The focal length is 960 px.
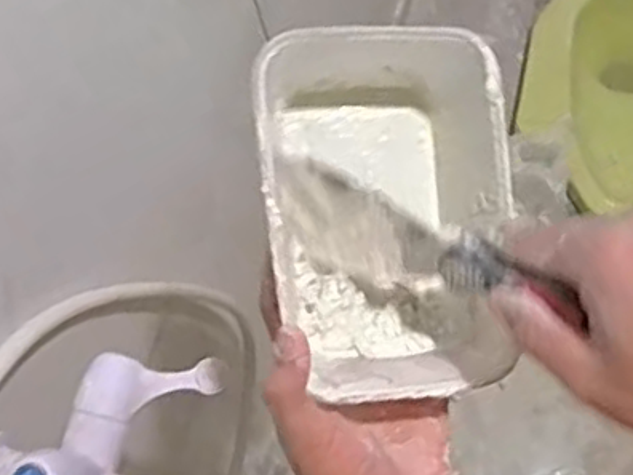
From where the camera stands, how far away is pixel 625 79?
64.80 inches

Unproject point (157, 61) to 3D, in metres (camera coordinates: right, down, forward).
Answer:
(-0.118, -0.132, 0.749)

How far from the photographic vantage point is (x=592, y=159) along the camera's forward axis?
1.470 meters

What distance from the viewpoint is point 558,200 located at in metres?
1.375

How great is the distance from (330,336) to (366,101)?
0.131 meters

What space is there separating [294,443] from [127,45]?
1.235 ft

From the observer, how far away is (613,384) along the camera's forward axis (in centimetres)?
37.3

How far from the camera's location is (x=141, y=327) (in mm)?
853

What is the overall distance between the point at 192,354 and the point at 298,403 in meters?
0.515

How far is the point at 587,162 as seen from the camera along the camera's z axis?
4.768ft

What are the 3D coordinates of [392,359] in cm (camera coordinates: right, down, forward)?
(4.0, 6.4, 49.7)

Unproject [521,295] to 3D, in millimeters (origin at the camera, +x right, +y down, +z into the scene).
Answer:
(91, 25, 414)

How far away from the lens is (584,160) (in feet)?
4.699

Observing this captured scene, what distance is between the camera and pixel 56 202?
2.226 ft

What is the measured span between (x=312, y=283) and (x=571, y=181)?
0.983m

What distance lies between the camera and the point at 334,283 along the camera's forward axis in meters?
0.509

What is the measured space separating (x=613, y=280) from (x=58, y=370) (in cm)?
51.8
